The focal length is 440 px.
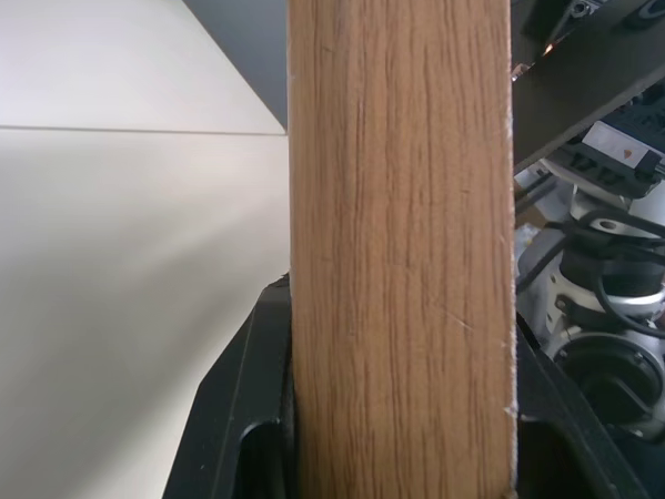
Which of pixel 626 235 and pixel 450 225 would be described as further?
pixel 626 235

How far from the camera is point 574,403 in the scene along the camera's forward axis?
0.211 feet

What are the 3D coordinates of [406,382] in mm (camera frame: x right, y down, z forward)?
(10, 18, 58)

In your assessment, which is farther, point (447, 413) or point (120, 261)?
point (120, 261)

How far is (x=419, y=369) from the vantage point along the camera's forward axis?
0.06 m

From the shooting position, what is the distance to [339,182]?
5.9 centimetres

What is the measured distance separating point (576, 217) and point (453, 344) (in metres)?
0.24

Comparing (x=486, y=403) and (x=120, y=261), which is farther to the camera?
(x=120, y=261)

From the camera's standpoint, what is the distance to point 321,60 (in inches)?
2.39

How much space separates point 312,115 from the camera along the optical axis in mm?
61

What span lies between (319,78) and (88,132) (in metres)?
0.33

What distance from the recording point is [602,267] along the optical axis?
26.2 cm

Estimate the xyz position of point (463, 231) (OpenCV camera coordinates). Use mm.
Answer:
(18, -2, 59)

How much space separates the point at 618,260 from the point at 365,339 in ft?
0.85

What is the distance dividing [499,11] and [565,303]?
0.866ft

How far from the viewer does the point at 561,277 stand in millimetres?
280

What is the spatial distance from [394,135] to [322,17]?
0.02 m

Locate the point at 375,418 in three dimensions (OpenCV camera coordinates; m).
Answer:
(0.006, 0.022, 0.058)

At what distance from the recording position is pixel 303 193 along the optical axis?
62 mm

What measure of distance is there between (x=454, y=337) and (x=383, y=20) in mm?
44

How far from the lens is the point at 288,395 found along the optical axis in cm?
6.5
